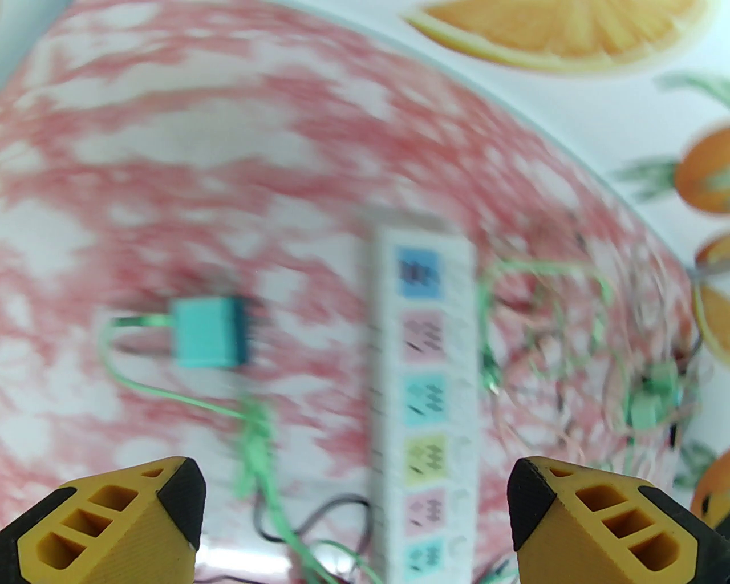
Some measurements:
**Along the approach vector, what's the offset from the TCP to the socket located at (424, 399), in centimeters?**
approximately 12.2 cm

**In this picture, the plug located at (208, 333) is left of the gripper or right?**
left

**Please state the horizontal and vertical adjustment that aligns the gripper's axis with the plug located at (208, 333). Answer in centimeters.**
7.1 cm to the left, then 3.0 cm down

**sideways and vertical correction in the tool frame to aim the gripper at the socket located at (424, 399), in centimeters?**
5.7 cm to the right, then 9.0 cm down

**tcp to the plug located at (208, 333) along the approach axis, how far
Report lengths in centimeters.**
approximately 11.3 cm

